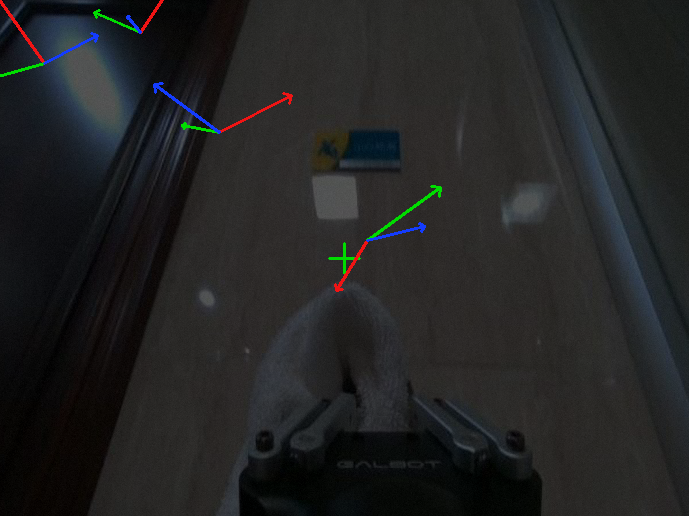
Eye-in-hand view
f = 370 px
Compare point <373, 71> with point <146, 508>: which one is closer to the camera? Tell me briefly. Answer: Point <146, 508> is nearer the lens.
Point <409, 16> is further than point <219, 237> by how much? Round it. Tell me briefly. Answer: Point <409, 16> is farther by 25 centimetres.
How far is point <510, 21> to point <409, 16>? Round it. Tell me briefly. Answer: Somewhere around 18 centimetres.
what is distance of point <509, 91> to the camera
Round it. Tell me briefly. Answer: 55 centimetres or so.
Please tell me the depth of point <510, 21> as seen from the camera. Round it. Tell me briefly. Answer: About 65 centimetres.
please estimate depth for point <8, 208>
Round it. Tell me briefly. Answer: 62 centimetres or so.
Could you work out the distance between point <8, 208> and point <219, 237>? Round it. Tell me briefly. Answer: ~45 centimetres
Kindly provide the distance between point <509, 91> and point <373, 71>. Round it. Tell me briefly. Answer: Around 21 centimetres.
